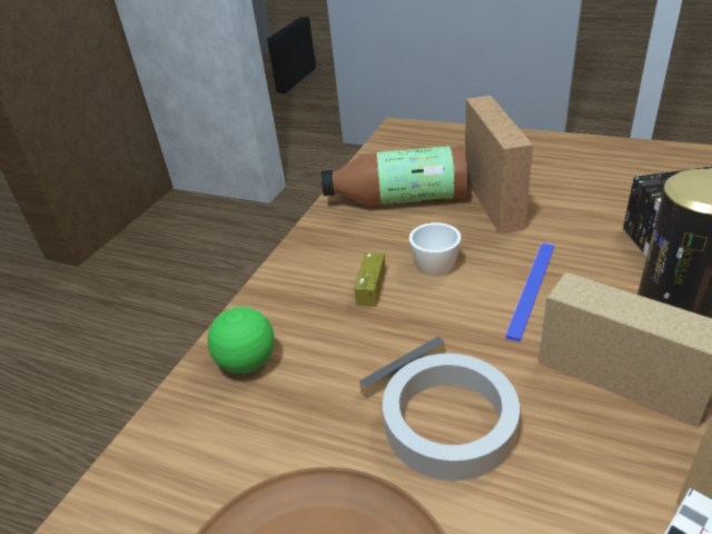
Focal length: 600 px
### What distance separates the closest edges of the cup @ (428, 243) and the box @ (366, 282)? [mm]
27

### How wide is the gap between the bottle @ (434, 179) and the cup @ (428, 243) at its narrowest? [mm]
80

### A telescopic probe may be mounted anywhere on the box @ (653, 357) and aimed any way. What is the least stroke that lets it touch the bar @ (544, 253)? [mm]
23

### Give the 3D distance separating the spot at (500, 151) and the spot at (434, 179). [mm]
95

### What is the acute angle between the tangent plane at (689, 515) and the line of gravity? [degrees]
90

